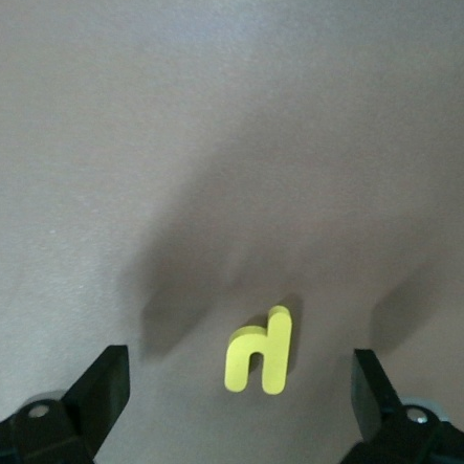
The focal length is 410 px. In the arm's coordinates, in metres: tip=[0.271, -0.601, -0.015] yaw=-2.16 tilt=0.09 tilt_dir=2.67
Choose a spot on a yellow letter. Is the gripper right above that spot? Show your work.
Yellow letter: pixel (249, 340)
Where the gripper would land: (240, 370)
Offset right in the image ≈ 0.005 m
Offset up in the image ≈ 0.020 m
Image right, in the arm's axes = (cos(yaw), sin(yaw)) = (cos(-2.16), sin(-2.16)) = (-0.556, -0.831)
Image up, in the arm's axes = (-sin(yaw), cos(yaw)) = (0.831, -0.556)
Move = offset right × image right + offset up × image up = 0.005 × (-0.556, -0.831) + 0.020 × (0.831, -0.556) = (0.014, -0.015) m
Goal = tip + move = (0.271, -0.601) + (0.014, -0.015) = (0.285, -0.616) m
Length of the move = √(0.014² + (-0.015)²) = 0.021 m
Lined up (within 0.02 m)? 0.021 ≥ 0.02, so no
